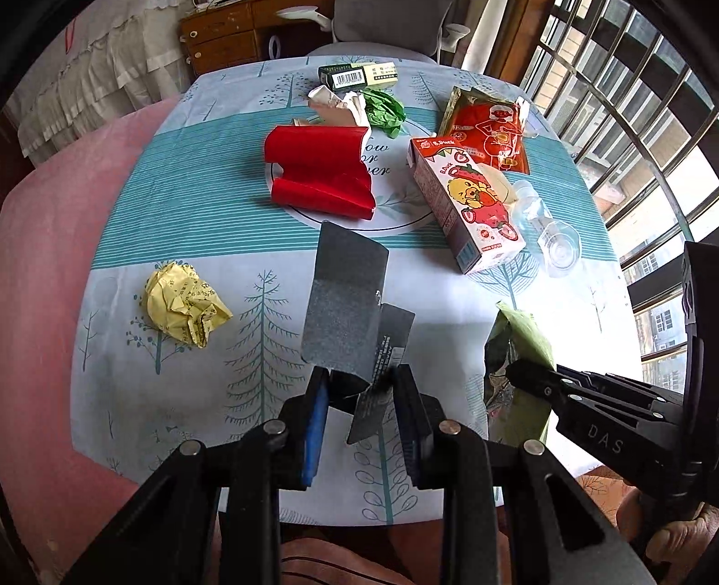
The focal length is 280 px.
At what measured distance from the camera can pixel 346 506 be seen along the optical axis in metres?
0.16

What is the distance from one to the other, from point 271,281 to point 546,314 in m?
0.25

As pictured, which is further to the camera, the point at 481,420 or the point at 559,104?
the point at 559,104

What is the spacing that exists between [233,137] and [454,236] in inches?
11.16

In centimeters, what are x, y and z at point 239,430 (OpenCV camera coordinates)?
(-8.9, 10.2, 17.7)

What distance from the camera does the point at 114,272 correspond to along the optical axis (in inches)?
8.54

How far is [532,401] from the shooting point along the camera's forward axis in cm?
14.0

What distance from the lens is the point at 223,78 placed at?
0.36 m

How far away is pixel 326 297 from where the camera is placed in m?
0.10

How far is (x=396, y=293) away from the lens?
0.22m

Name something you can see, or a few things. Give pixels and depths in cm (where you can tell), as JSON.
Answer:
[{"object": "crumpled yellow paper", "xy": [184, 305], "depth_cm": 16.9}, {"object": "wooden dresser", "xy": [230, 30]}, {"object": "red curled card", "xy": [319, 170], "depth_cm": 22.3}, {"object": "grey chair", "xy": [385, 21]}, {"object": "dark grey opened carton", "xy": [346, 295], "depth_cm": 9.5}, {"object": "clear plastic cup", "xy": [557, 241]}]

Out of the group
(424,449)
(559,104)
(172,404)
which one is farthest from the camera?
(559,104)

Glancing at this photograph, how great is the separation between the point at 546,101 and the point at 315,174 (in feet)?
3.86

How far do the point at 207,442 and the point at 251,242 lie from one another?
0.17 m

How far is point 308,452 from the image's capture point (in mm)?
69

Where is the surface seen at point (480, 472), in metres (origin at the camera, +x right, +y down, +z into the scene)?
(0.030, 0.044, 0.054)

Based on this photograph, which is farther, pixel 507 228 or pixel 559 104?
pixel 559 104

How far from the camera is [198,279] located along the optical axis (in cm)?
19.9
